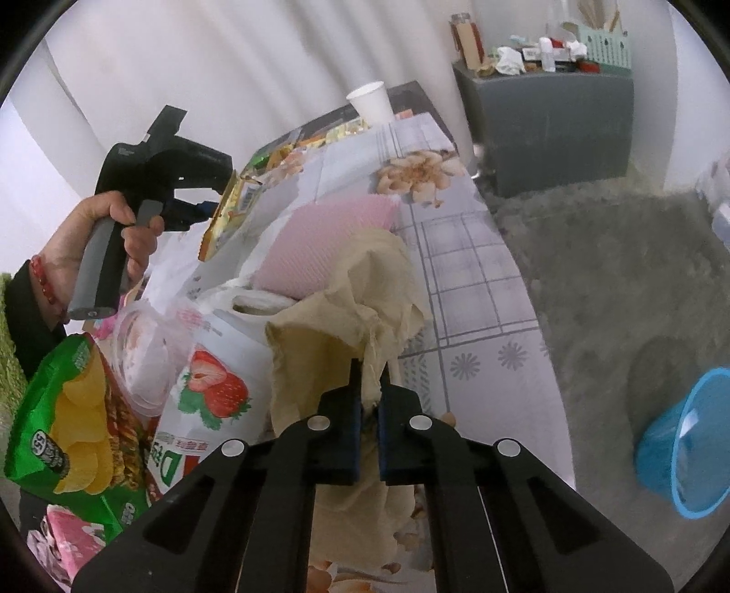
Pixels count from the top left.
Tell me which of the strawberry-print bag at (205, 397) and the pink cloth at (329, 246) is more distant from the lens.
The pink cloth
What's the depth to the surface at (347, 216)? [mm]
Approximately 239 mm
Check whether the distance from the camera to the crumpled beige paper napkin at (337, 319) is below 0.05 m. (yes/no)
No
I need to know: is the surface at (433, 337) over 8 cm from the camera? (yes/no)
Yes
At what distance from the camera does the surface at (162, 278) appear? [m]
Approximately 0.463 m
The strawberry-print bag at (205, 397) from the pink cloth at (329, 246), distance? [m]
Approximately 0.155 m
